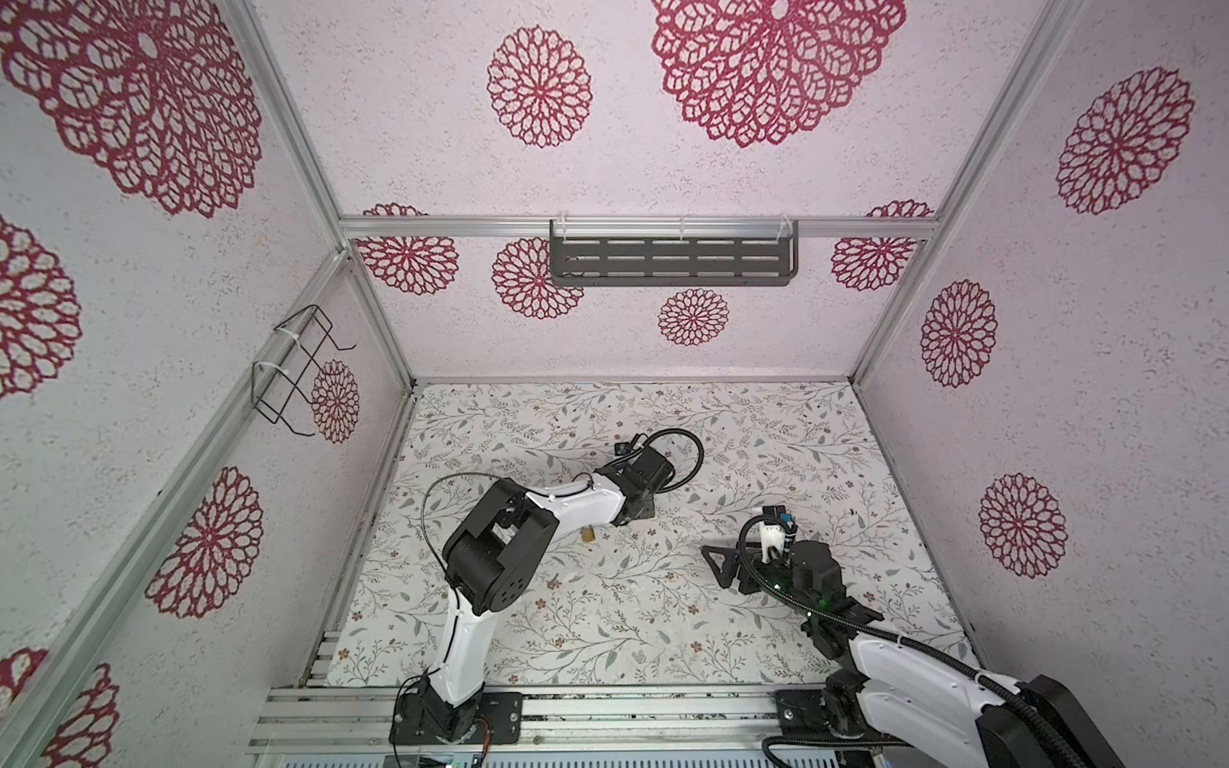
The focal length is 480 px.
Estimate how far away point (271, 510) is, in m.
0.786
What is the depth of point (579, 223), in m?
0.932
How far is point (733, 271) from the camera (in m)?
0.957
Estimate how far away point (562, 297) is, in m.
1.097
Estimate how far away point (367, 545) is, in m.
0.964
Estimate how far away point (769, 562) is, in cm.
75.3
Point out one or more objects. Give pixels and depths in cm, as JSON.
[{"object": "aluminium base rail", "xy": [687, 719], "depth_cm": 76.7}, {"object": "right black corrugated cable", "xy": [961, 667], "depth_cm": 50.5}]
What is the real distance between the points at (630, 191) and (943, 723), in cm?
93.6
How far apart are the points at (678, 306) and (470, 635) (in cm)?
83.8
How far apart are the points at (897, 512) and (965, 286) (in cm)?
46.5
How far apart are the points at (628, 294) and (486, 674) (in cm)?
81.5
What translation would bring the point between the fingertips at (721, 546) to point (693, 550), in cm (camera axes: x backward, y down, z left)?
-7.9, 2.8, 3.6
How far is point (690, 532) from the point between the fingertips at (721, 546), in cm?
10.7
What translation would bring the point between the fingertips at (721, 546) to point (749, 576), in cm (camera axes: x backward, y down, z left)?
10.4, 2.3, -2.2
